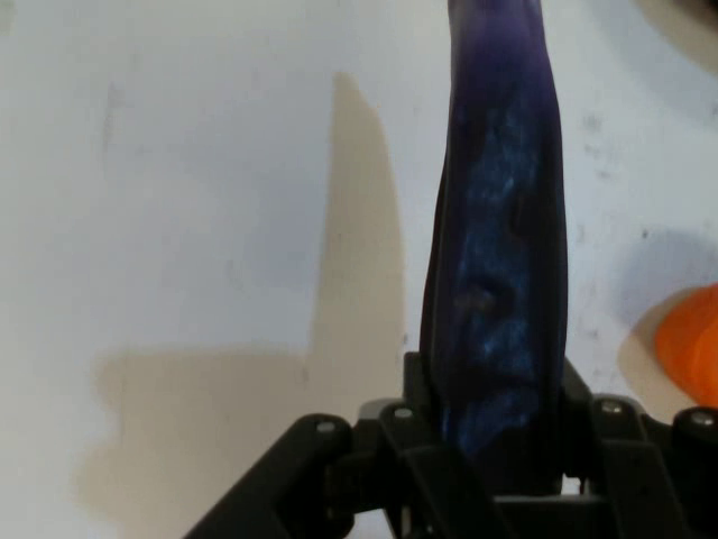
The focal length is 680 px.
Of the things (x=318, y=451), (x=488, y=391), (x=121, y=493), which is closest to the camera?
(x=318, y=451)

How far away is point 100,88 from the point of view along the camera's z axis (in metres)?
0.339

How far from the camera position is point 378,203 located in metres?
0.339

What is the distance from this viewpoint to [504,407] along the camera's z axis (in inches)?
5.92

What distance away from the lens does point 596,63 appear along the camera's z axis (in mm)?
341

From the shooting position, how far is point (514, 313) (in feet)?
0.503

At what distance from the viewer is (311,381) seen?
337 mm

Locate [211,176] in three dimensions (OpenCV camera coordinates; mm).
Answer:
(-74, -46, 339)

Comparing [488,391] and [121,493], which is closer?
[488,391]

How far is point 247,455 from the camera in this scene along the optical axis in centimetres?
33.5

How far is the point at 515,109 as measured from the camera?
16.2 centimetres

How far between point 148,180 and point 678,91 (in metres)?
0.266

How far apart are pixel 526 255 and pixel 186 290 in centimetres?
22.0

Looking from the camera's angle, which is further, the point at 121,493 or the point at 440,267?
the point at 121,493

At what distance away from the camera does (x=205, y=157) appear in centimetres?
33.9

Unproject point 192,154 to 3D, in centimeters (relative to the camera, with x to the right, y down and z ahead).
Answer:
(-8.3, -5.7, 33.9)

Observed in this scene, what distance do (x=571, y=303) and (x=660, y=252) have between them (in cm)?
5.0

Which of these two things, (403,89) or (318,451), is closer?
(318,451)

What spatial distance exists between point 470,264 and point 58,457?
26.5 cm

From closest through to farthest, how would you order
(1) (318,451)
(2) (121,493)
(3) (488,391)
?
1. (1) (318,451)
2. (3) (488,391)
3. (2) (121,493)

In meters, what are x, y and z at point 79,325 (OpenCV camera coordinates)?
(-0.138, 0.028, 0.336)

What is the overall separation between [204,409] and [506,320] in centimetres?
22.0

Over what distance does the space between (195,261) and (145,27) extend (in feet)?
0.391
